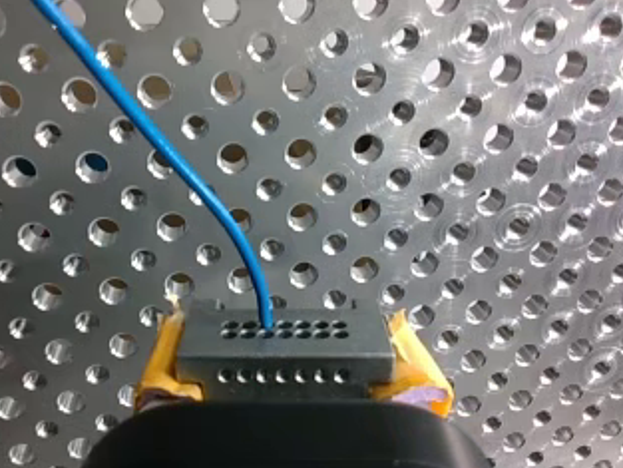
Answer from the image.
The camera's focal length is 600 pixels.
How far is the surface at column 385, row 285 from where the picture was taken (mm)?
Roughly 200 mm.
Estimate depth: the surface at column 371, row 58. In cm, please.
17.1 cm or so.
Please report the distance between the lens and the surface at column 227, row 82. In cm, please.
I'd say 16.8 cm.
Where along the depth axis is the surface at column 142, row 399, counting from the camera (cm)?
It's 11.7 cm away.
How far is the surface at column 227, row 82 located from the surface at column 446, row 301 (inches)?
Somewhere around 4.0 in.
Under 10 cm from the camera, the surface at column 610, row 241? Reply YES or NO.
NO
